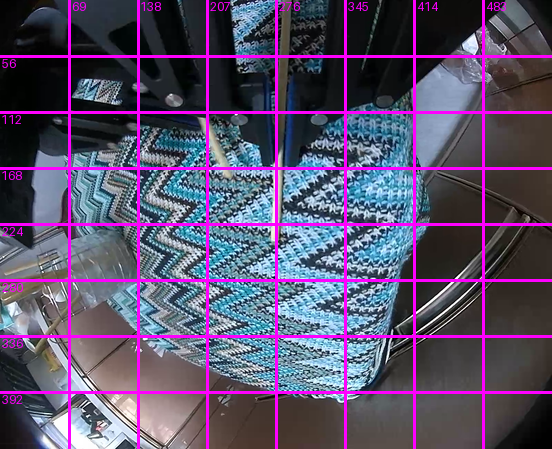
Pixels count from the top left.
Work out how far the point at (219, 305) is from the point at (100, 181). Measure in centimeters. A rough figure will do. 24
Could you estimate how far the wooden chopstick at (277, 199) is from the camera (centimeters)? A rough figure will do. 13
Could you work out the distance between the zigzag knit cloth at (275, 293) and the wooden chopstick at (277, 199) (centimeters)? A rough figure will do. 7
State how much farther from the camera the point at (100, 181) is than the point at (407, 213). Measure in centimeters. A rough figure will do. 10
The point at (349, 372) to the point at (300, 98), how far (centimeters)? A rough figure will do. 22
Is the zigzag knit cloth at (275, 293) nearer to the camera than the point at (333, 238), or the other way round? point at (333, 238)
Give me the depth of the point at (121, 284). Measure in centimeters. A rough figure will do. 20
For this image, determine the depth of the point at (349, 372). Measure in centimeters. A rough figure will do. 16
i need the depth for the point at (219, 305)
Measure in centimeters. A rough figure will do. 18
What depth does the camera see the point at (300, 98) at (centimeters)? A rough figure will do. 7
